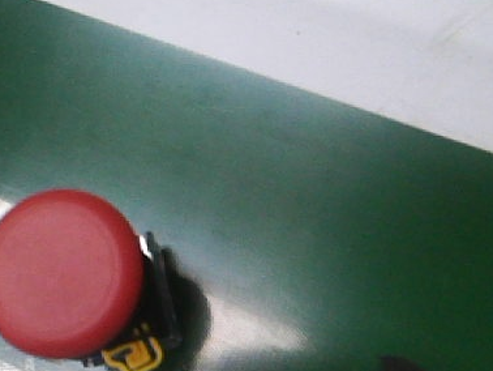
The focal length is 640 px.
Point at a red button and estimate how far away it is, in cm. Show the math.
Pixel: (61, 271)
Edge pixels: (61, 190), (61, 357)
Size in the image = 357 - 190 = 167 px
True size ≈ 3.7 cm
Distance from the camera = focal length × true size / size in the image = 640 × 3.7 / 167 = 14.2 cm
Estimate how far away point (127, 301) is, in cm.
13.7
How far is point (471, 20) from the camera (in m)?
0.283
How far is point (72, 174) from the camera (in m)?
0.223
